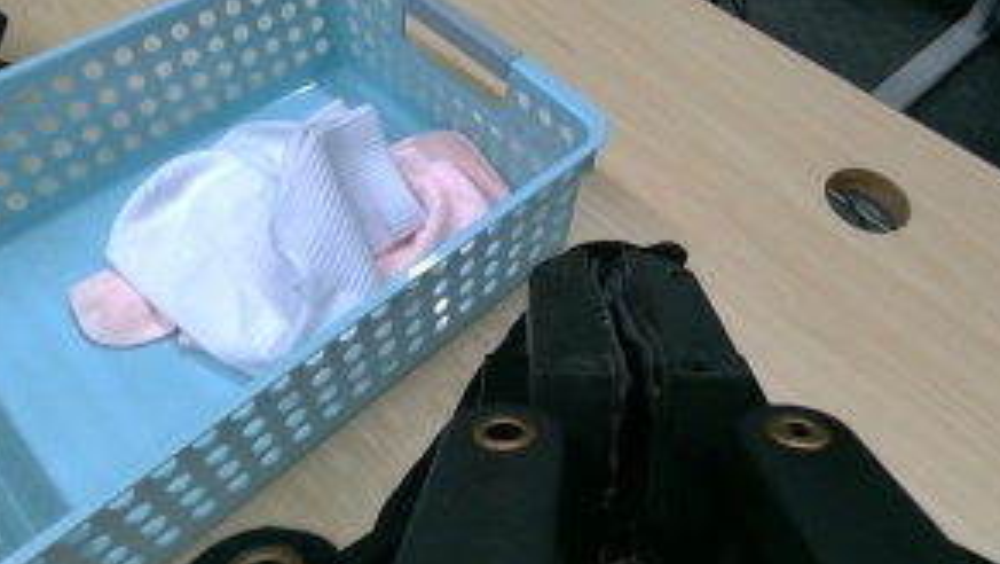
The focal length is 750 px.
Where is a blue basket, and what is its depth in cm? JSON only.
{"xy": [32, 459], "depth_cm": 31.1}
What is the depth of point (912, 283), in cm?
39.4
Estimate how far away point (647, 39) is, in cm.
50.3
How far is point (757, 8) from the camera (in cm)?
157.3
